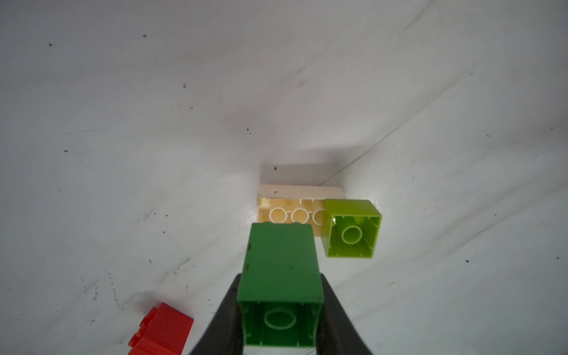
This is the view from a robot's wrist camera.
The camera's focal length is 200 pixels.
to reach the lime green brick at 352,217 the gripper should move how much each direction in its frame
A. 5 cm right, 1 cm up and 4 cm forward
B. 5 cm left, 1 cm up and 4 cm forward
A.
to reach the red lego brick at 160,338 the gripper should move how much each direction in its frame
A. 11 cm right, 12 cm up and 4 cm forward
B. 11 cm left, 12 cm up and 4 cm forward
C. 11 cm right, 12 cm down and 4 cm forward
D. 11 cm left, 12 cm down and 4 cm forward
D.
